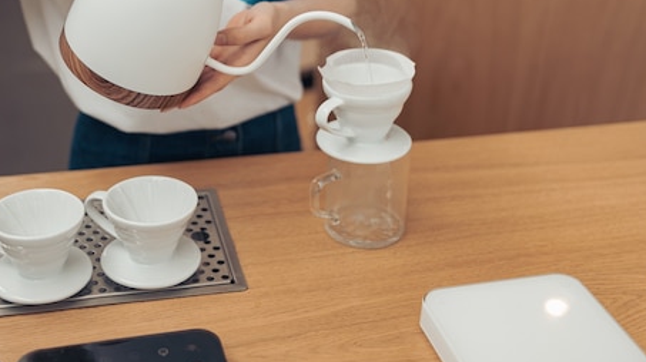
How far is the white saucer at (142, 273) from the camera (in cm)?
95.5
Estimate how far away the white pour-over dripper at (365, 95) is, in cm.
96.8
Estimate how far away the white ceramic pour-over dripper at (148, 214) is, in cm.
96.1
